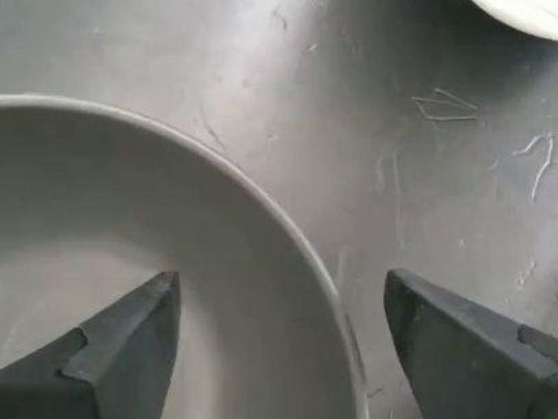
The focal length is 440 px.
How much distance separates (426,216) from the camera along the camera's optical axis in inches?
7.70

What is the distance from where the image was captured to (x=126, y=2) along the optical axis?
0.180 metres

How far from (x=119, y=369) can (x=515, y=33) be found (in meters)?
0.227

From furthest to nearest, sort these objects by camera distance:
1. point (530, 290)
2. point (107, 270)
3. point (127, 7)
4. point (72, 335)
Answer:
1. point (530, 290)
2. point (127, 7)
3. point (107, 270)
4. point (72, 335)

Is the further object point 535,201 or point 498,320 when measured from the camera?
point 535,201

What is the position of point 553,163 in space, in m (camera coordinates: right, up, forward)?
(0.124, 0.021, 0.210)

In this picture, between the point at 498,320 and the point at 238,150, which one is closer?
the point at 498,320

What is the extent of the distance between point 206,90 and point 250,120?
0.022 meters

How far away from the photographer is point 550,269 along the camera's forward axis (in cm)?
20.4

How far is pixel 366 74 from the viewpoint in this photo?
7.77 inches

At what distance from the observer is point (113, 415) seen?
0.207 feet

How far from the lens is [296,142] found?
0.188 m

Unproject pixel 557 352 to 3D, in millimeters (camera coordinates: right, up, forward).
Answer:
(41, -21, 68)

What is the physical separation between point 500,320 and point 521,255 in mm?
140

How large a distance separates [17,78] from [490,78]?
0.673 feet

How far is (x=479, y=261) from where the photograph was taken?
7.79 inches

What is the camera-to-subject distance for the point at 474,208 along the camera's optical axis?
0.200 metres

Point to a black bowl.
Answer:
(10, 266)
